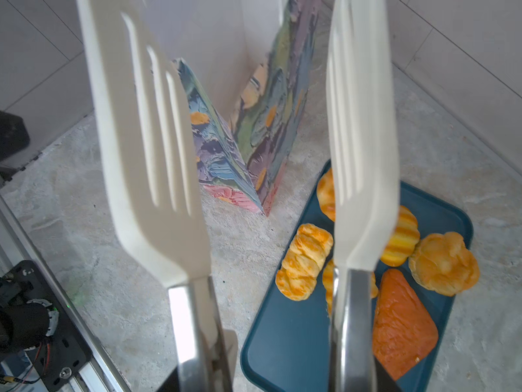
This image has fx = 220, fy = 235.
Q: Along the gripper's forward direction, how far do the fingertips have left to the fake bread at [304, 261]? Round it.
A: 20 centimetres
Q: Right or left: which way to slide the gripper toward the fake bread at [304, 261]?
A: right
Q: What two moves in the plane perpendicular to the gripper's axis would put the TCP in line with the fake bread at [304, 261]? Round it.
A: 5 centimetres right and 12 centimetres down
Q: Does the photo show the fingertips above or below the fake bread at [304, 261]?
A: below
